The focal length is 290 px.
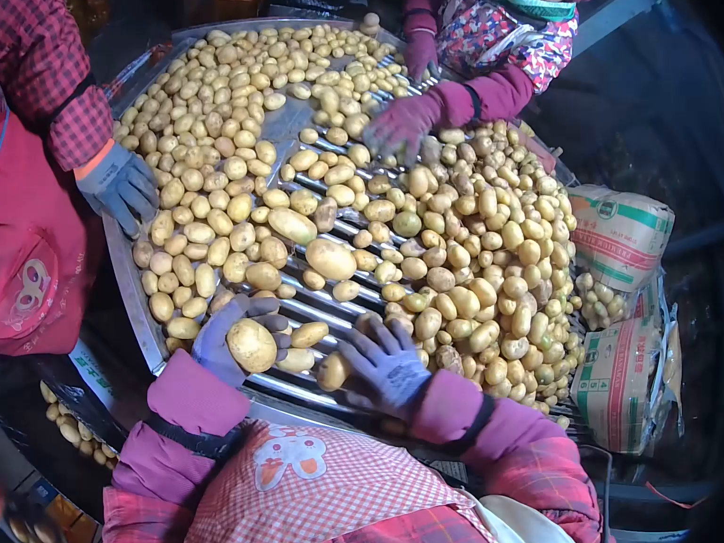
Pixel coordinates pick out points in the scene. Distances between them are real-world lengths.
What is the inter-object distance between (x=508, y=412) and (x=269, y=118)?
626 millimetres

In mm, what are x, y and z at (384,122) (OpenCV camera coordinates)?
(50, -288, 509)

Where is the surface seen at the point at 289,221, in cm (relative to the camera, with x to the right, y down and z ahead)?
(-10.5, -7.3, 41.1)

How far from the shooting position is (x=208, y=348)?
0.268 m

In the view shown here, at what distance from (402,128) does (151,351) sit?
566 mm

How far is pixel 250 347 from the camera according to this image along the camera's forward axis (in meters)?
0.284

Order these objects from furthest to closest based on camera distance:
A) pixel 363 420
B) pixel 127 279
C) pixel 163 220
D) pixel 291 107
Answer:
pixel 291 107 → pixel 363 420 → pixel 163 220 → pixel 127 279

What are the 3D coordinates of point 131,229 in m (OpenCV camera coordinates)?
(-0.334, -0.062, 0.322)

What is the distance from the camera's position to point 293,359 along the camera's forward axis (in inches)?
14.96

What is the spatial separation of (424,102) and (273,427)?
605 millimetres

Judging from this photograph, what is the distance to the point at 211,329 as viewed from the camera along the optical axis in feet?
0.906

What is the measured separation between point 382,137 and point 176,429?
56.3cm

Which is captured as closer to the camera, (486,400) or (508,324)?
(486,400)

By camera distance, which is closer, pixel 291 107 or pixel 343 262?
pixel 343 262

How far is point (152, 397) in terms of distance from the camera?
223 millimetres

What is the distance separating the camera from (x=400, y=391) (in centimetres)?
36.2

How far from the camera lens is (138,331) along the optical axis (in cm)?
28.6

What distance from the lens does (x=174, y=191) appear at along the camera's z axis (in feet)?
1.188

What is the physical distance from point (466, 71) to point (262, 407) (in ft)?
3.003

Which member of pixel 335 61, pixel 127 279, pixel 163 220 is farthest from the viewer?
pixel 335 61

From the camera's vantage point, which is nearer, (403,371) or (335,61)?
(403,371)

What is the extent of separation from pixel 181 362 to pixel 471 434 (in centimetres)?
35.2

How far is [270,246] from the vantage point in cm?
40.1
